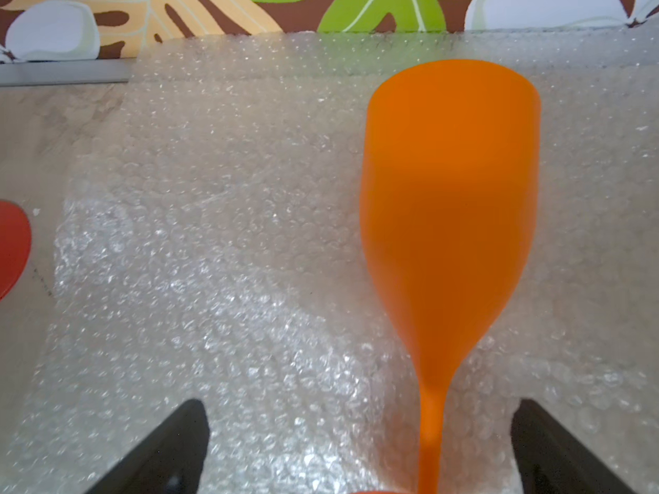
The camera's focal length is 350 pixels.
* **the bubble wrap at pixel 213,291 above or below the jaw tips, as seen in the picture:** above
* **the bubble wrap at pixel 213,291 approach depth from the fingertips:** 10.6 centimeters
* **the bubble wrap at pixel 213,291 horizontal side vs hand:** left
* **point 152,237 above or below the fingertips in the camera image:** above
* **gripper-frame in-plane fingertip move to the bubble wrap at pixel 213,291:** left by 8.6 centimeters and down by 4.1 centimeters
